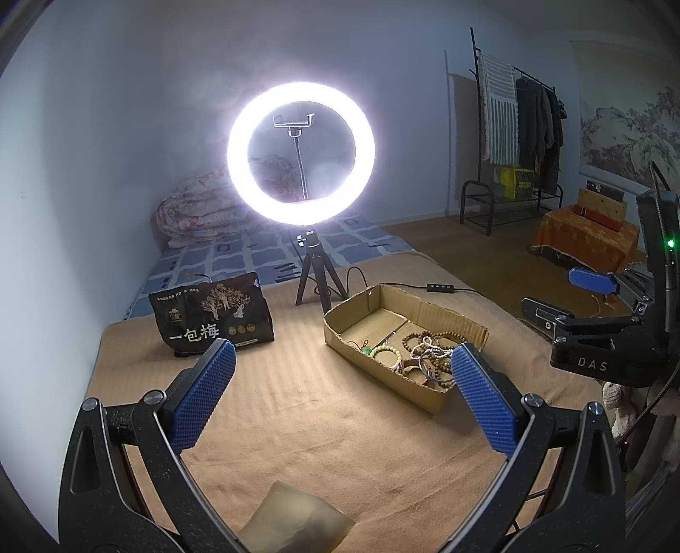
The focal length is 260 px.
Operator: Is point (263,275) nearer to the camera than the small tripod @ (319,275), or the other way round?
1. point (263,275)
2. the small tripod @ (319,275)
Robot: 2. the small tripod @ (319,275)
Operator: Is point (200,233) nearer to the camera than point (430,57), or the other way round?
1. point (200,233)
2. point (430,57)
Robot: 1. point (200,233)
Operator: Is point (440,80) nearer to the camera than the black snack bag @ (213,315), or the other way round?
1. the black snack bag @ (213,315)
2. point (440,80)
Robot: 1. the black snack bag @ (213,315)
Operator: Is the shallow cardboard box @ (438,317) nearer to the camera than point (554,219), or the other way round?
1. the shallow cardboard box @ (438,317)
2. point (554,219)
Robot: 1. the shallow cardboard box @ (438,317)
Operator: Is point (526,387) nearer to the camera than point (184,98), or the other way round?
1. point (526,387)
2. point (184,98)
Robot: 1. point (526,387)
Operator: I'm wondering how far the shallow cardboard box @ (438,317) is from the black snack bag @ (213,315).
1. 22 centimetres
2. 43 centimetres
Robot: 2. 43 centimetres
